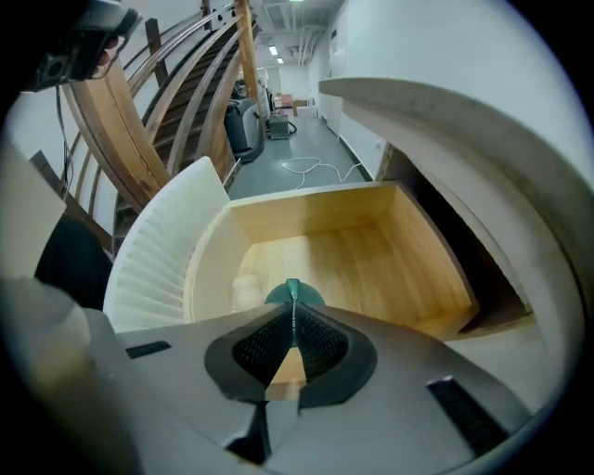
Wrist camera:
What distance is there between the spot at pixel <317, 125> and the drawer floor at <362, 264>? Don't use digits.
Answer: three hundred thirty-seven centimetres
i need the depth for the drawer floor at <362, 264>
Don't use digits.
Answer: twenty-four centimetres
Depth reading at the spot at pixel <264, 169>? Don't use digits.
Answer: one hundred fifty centimetres
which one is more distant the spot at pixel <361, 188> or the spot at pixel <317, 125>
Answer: the spot at pixel <317, 125>
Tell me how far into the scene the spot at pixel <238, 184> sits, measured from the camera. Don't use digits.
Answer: one hundred thirty-five centimetres
